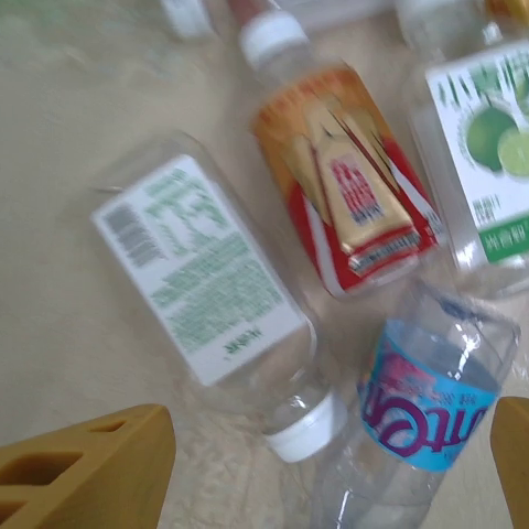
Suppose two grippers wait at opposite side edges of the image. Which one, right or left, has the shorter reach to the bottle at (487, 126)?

Right

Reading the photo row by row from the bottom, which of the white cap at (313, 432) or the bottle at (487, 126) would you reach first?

The white cap

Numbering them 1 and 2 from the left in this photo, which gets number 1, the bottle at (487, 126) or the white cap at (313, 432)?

The white cap

